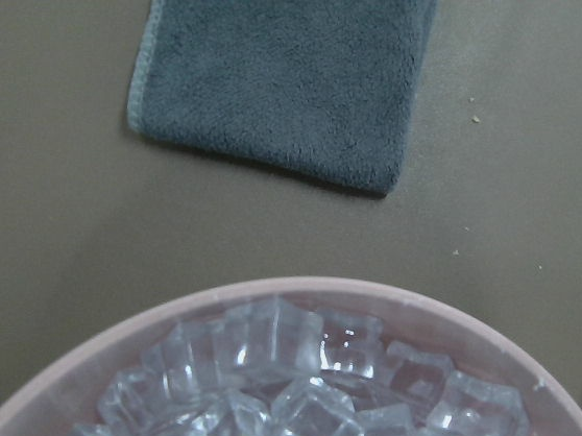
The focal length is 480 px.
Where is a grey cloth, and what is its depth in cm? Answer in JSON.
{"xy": [299, 86], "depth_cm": 21.9}
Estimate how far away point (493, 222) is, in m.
0.244
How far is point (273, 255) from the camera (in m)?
0.222
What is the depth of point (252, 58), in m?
0.215
